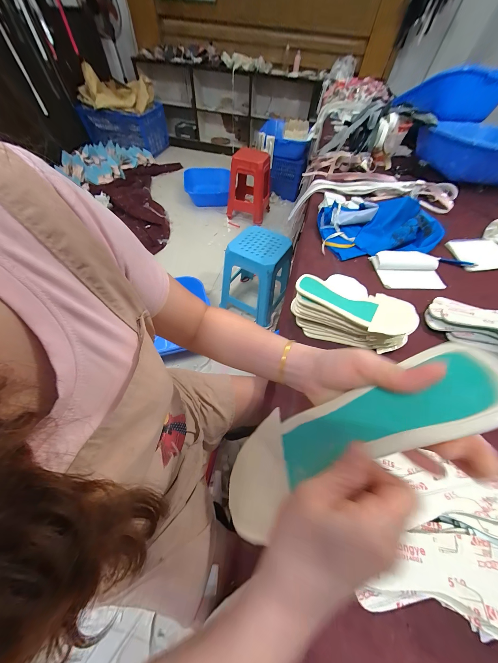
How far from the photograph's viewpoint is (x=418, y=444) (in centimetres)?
13.9

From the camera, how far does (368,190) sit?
97.1 centimetres

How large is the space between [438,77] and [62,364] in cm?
192.8

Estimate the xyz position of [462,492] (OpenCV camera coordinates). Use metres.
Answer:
(0.337, 0.255, 0.330)

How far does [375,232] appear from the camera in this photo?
30.35 inches

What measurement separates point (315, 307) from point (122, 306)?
388 mm

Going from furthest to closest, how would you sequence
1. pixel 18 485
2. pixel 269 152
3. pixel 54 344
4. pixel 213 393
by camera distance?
pixel 269 152 > pixel 213 393 > pixel 54 344 > pixel 18 485

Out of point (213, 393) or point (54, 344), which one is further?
point (213, 393)

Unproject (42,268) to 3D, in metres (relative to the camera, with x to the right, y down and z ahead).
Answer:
(-0.144, -0.044, 0.146)

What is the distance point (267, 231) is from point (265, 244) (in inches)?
4.38

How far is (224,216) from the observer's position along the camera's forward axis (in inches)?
78.93

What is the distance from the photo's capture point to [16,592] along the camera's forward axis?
10.0 centimetres

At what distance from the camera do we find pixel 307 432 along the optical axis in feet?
0.675

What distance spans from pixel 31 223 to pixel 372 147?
161.4 centimetres

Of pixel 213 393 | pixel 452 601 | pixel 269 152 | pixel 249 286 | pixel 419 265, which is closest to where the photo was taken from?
pixel 452 601

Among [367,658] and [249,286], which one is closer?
[367,658]

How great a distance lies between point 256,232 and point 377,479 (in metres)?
1.214

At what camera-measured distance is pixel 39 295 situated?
0.472ft

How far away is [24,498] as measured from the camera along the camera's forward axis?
118 mm

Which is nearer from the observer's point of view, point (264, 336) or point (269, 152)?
point (264, 336)

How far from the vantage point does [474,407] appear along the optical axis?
12.6 centimetres

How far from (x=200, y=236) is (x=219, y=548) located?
2.049m

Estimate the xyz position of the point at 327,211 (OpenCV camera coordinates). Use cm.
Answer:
(29.0, -44.3, 77.3)
